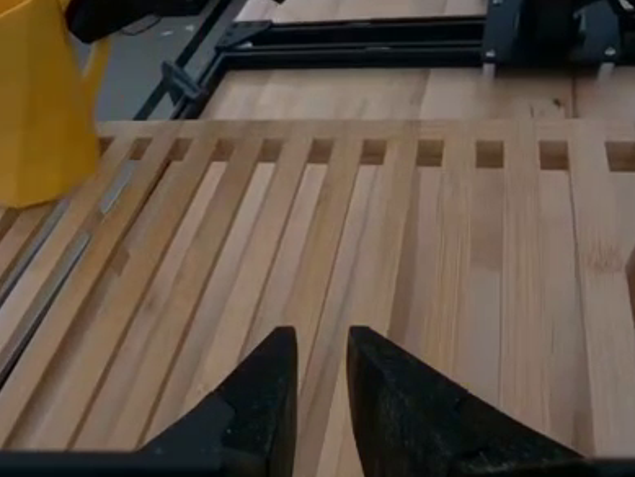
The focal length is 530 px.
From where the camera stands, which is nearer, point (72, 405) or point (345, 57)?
point (72, 405)

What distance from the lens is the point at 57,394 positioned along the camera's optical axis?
201mm

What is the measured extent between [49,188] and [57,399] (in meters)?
0.12

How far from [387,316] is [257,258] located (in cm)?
6.5

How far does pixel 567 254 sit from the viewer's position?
218 mm

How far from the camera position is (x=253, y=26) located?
70.5 cm

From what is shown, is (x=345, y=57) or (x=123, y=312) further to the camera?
(x=345, y=57)

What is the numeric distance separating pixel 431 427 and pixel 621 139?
230 millimetres

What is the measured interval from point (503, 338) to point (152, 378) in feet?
0.43

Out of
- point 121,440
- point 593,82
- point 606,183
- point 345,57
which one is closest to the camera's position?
point 121,440

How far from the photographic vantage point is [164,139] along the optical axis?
30.5 centimetres

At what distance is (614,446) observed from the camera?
160 mm

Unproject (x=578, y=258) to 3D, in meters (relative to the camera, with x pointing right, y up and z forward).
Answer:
(0.099, -0.008, 0.208)

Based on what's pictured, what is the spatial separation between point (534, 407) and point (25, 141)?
0.795 feet

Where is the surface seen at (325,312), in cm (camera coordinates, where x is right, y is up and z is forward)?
(0.3, -2.9, 20.8)

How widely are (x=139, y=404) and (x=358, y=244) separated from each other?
11.0 cm

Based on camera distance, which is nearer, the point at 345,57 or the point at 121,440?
the point at 121,440

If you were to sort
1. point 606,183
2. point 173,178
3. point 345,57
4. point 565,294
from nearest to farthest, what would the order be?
1. point 565,294
2. point 606,183
3. point 173,178
4. point 345,57

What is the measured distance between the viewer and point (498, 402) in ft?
0.57

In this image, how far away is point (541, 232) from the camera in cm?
21.9

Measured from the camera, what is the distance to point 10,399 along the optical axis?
0.20 metres

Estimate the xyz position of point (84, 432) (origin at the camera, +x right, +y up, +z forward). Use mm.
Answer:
(-87, -72, 187)

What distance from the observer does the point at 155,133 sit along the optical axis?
310 millimetres
